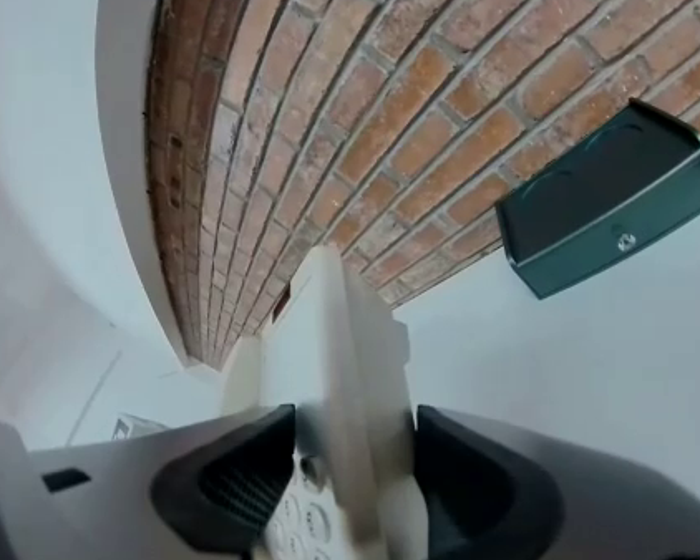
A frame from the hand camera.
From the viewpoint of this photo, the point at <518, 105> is 24.0 cm away.
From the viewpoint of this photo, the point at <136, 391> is 201.4 cm away.
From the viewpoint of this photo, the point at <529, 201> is 28.4 cm away.
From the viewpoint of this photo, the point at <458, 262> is 45.4 cm away.
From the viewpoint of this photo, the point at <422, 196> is 38.1 cm away.
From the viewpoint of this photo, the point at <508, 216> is 30.6 cm away.
